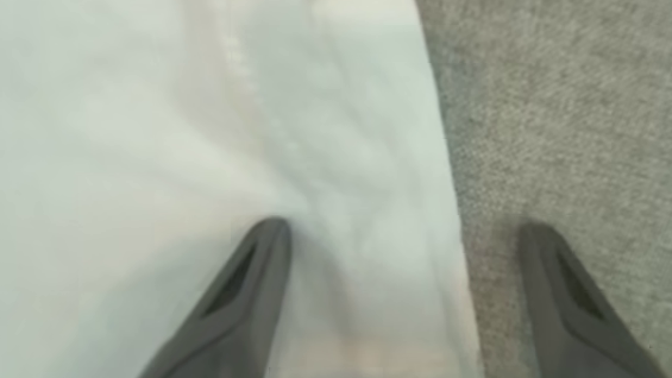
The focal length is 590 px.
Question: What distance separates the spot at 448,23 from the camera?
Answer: Roughly 87 millimetres.

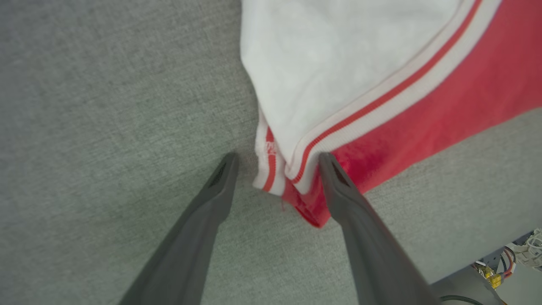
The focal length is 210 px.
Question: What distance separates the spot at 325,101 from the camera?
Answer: Roughly 93 millimetres.

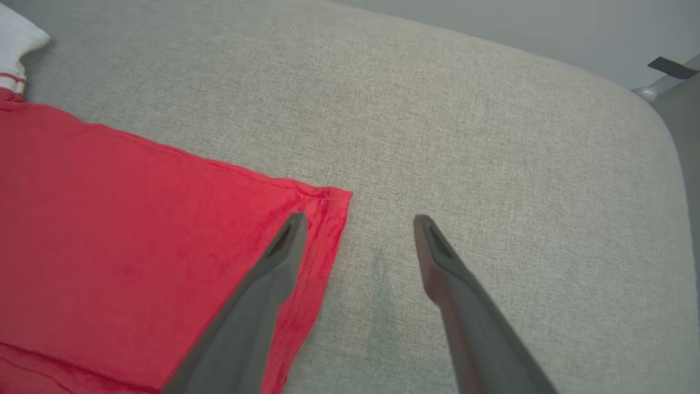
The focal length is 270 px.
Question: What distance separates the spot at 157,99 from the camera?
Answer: Roughly 205 millimetres.

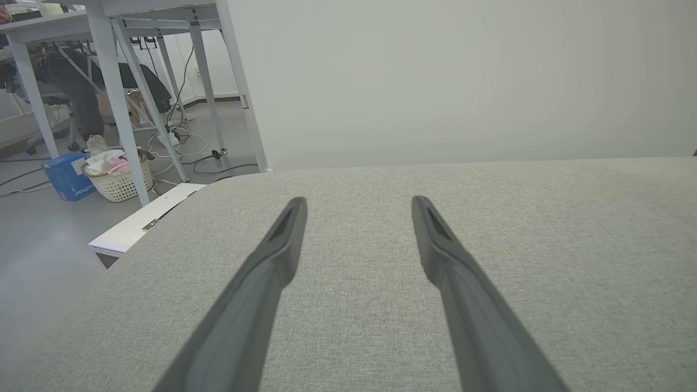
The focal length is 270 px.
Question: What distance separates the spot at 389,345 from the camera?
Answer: Roughly 206 millimetres.

